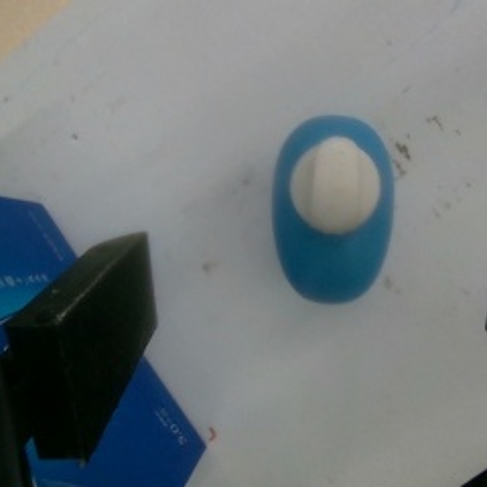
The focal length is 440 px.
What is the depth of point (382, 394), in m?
0.343
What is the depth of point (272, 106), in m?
0.349
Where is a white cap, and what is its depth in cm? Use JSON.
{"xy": [335, 177], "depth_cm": 15.4}
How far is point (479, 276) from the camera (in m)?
0.335
